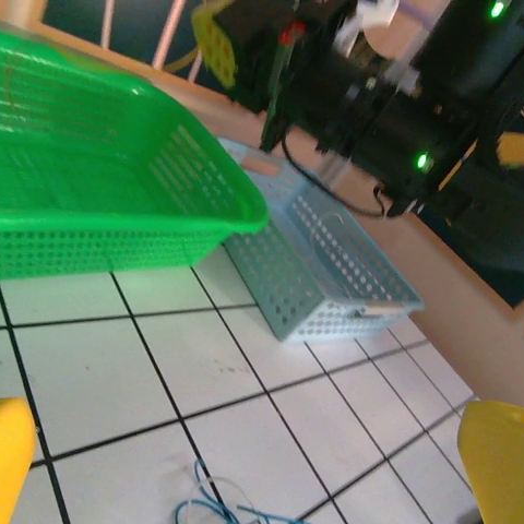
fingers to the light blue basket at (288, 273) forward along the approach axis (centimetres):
33
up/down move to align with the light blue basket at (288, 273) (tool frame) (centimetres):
14 down
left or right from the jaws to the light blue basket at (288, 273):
right
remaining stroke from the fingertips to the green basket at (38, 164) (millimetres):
377
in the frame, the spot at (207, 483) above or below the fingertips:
below
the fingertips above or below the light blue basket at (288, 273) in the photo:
below
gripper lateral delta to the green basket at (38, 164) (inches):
8 left
